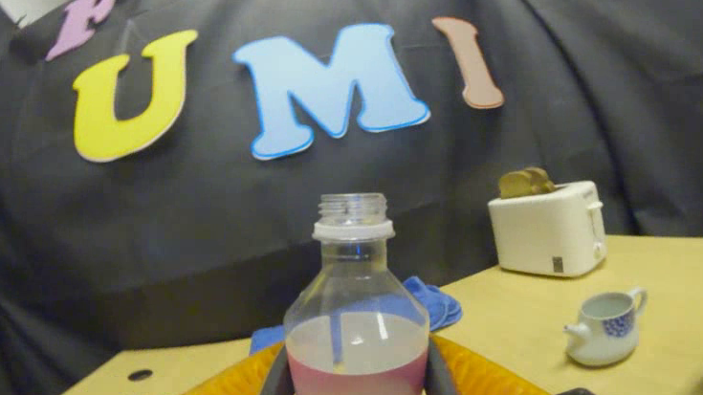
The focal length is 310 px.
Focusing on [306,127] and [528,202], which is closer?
[528,202]

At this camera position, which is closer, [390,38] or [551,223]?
[551,223]

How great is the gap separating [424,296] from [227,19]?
81.8cm

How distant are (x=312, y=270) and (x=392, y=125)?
1.180 ft

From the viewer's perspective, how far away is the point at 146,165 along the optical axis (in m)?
0.504

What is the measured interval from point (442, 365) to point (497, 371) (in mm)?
23

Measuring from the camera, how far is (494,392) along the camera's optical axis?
0.247 ft

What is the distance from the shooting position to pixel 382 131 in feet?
1.967

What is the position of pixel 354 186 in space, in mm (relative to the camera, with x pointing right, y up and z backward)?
(5, 23, -575)

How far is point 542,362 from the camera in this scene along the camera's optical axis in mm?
246

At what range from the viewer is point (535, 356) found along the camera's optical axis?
26.5 centimetres

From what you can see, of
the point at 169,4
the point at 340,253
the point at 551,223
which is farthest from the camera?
the point at 169,4

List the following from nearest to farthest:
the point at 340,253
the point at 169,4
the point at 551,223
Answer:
the point at 340,253
the point at 551,223
the point at 169,4

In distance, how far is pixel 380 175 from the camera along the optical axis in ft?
1.930

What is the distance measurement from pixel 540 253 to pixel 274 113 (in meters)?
0.584

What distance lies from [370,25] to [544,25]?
2.207 ft

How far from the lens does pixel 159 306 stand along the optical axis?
18.97 inches

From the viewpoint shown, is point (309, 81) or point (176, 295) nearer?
point (176, 295)

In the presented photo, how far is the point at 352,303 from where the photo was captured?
10.5cm

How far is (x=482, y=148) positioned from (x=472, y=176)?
0.086 m

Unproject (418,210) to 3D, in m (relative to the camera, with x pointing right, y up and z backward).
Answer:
(0.134, -0.030, -0.598)

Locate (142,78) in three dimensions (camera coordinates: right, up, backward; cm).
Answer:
(-46.9, 30.8, -52.3)

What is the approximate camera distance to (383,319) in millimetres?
103
